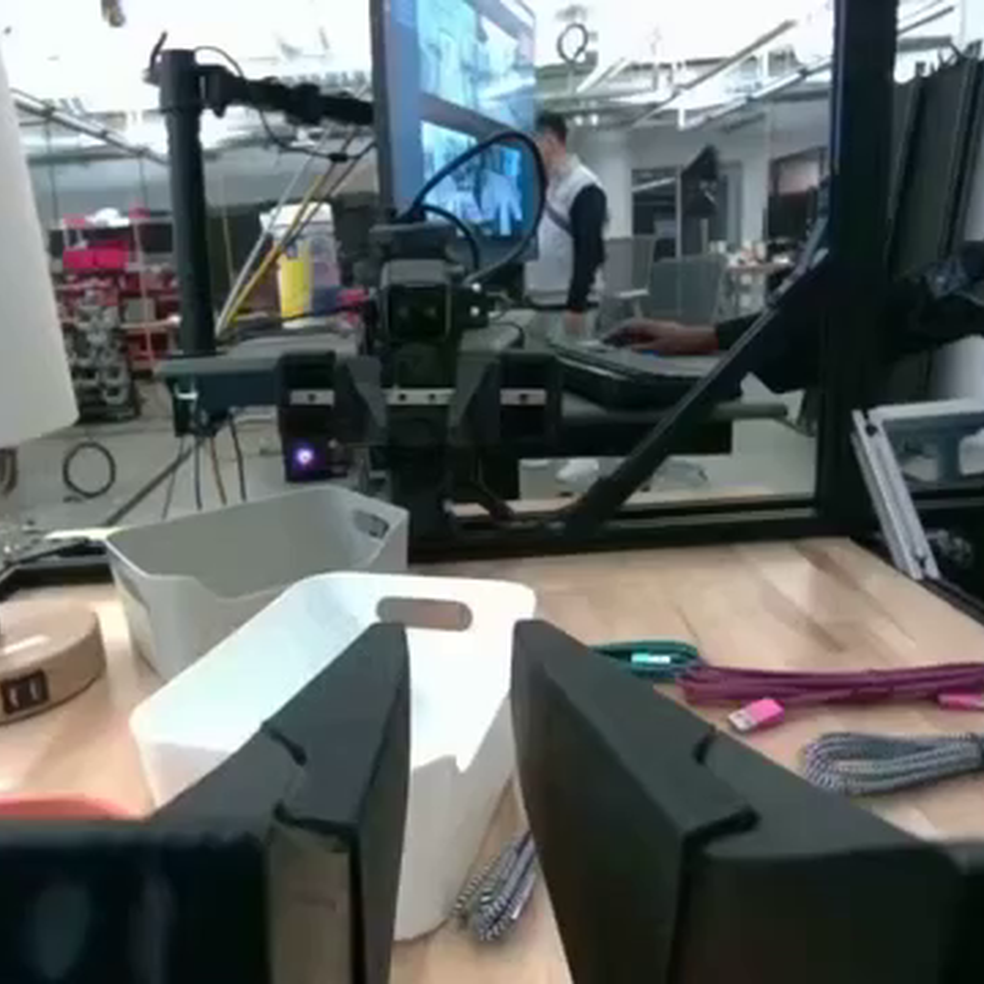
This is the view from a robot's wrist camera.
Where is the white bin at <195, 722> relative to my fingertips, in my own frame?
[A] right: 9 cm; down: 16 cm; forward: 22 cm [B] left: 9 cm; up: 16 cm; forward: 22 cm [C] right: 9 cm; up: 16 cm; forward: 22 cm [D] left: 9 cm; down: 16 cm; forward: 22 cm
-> D
